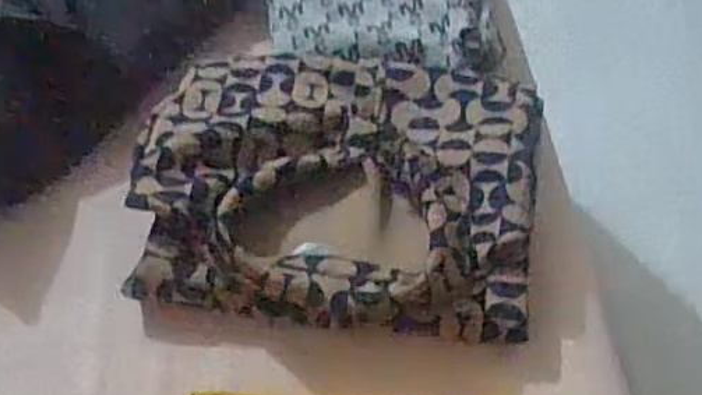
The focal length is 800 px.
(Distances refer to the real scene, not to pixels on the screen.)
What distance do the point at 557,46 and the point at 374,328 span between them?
1.516m

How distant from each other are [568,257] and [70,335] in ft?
1.387

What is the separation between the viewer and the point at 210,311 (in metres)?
0.662

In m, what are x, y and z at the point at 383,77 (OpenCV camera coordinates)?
(0.031, -0.115, 0.760)

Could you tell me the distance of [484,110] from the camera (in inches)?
28.84

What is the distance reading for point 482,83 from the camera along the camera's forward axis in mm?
747

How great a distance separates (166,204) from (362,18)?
294 millimetres

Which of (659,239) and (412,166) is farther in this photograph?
(659,239)

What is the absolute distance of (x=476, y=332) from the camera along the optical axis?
0.634 meters

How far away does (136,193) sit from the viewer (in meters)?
0.670

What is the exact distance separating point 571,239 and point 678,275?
1.402 meters

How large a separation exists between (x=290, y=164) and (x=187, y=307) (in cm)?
14.6

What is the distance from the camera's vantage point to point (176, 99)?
2.462 feet

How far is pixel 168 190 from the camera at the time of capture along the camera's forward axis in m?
0.676

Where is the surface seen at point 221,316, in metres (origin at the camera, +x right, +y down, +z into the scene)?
(-0.105, 0.097, 0.660)

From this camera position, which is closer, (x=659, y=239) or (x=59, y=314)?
(x=59, y=314)

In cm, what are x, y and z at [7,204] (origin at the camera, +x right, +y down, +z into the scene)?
(-31.3, 0.6, 74.8)

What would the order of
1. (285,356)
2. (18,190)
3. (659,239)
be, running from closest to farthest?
(285,356) < (18,190) < (659,239)

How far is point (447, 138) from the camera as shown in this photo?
72.0 centimetres

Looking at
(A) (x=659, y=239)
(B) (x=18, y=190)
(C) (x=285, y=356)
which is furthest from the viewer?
(A) (x=659, y=239)

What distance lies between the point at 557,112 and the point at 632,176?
0.251 meters

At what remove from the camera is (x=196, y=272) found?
656 mm

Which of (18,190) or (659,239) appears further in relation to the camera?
(659,239)
